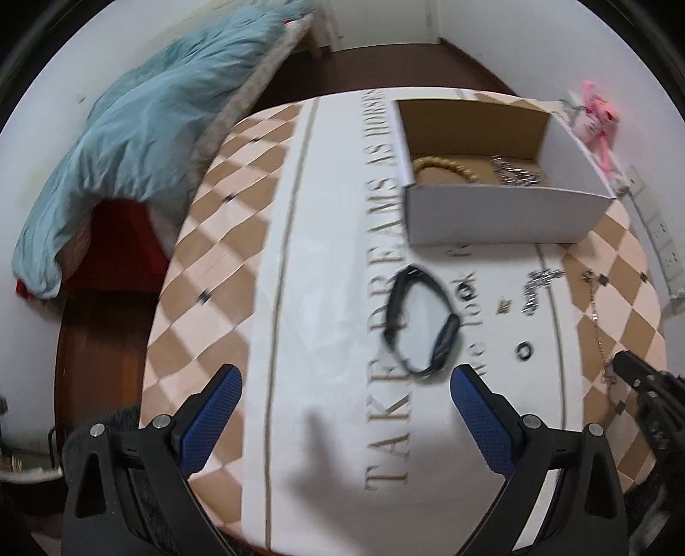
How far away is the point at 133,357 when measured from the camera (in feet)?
2.40

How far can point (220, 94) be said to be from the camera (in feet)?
1.27

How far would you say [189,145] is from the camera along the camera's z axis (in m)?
0.32

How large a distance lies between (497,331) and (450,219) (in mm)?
88

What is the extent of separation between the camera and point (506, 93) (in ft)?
3.00

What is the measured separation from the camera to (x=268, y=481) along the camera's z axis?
0.15 metres

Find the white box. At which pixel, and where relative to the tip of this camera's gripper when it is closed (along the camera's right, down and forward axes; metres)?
(492, 214), offset (0.103, -0.088, 0.025)

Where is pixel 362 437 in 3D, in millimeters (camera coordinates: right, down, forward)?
(12, 100, 159)

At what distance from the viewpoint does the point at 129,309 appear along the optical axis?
824 mm

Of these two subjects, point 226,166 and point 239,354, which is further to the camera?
point 226,166

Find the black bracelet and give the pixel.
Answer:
(422, 321)

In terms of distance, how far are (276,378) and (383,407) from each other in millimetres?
81

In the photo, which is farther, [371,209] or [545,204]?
[371,209]

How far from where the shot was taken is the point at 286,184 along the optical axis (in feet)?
0.86

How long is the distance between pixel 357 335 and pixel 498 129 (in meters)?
0.24

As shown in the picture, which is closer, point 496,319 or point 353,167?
point 496,319

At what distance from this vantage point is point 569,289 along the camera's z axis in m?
0.16

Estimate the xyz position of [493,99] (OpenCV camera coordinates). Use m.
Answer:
(0.232, -0.297, 0.277)

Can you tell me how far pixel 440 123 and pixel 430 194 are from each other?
124mm
